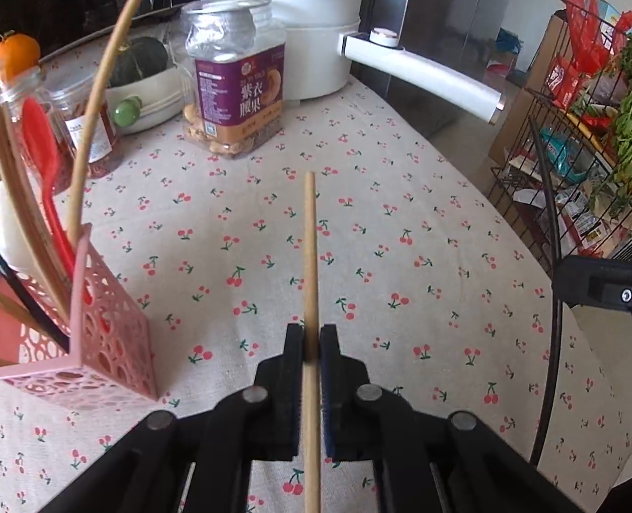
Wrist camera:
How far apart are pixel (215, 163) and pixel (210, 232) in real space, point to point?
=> roughly 3.6 inches
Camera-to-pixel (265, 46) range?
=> roughly 9.2 inches
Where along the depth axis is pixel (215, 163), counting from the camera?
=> roughly 11.8 inches
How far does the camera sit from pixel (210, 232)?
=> roughly 9.9 inches
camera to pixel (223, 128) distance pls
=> roughly 10.7 inches
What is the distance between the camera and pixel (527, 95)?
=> roughly 27.8 inches
